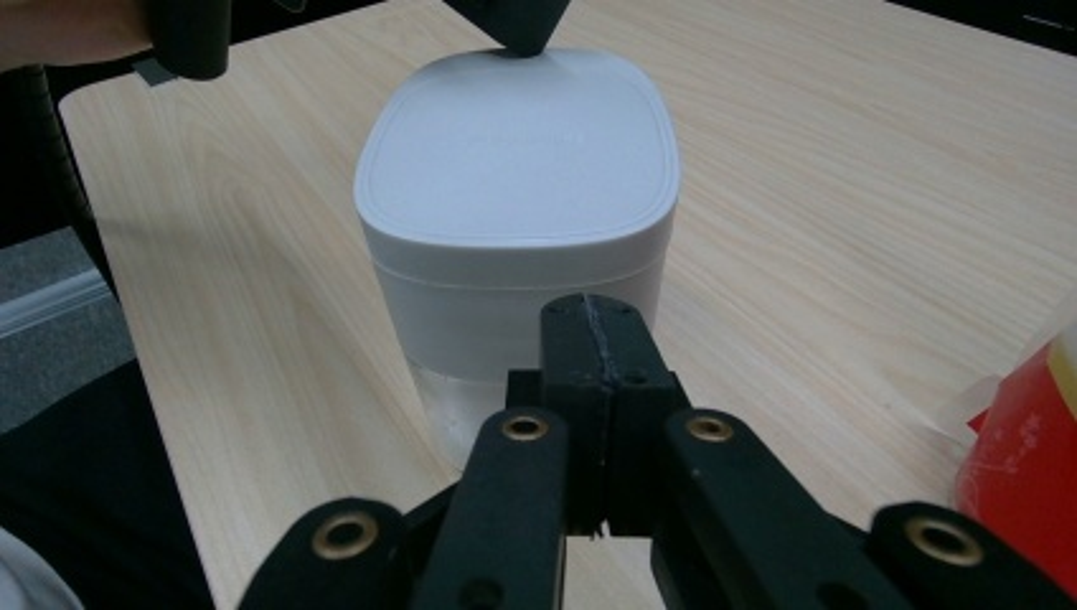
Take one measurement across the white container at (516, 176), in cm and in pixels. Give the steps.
Real size ≈ 7.1 cm
Edges: (381, 286), (678, 187)
Size in the image = sqrt((678 - 381)^2 + (286 - 187)^2) = 313 px
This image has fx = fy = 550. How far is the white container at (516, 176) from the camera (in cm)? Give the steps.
Distance from the camera = focal length * real size / size in the image = 550 * 7.1 / 313 = 12.5 cm
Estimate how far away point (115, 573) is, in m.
0.241
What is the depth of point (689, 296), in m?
0.250
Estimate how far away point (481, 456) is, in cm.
6.5
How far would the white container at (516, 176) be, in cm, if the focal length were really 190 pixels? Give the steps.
Distance from the camera = focal length * real size / size in the image = 190 * 7.1 / 313 = 4.3 cm
